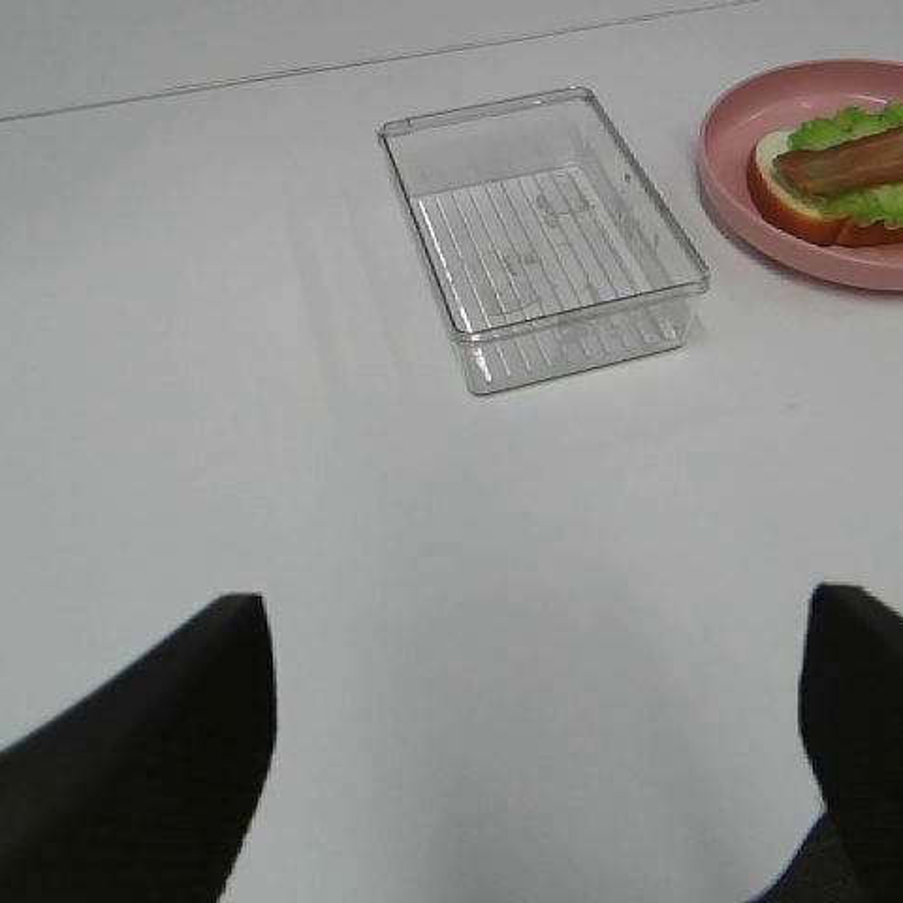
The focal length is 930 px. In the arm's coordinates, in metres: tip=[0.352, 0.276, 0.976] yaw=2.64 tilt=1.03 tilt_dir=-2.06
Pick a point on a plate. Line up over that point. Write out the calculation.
Plate: pixel (879, 268)
Spot straight below the gripper: below the picture
Error right in the picture ≈ 0.186 m
Error up in the picture ≈ 0.321 m
Picture right, in the arm's axes = (cos(yaw), sin(yaw)) = (cos(2.64), sin(2.64)) = (-0.877, 0.481)
Picture up, in the arm's axes = (-sin(yaw), cos(yaw)) = (-0.481, -0.877)
Move = error right · picture right + error up · picture up = 0.186 · (-0.877, 0.481) + 0.321 · (-0.481, -0.877) = (-0.318, -0.192) m
New position = tip + move = (0.352, 0.276) + (-0.318, -0.192) = (0.034, 0.084) m
Distance to move = √((-0.318)² + (-0.192)²) = 0.371 m
Already lined up (within 0.02 m)? 0.371 ≥ 0.02, so no
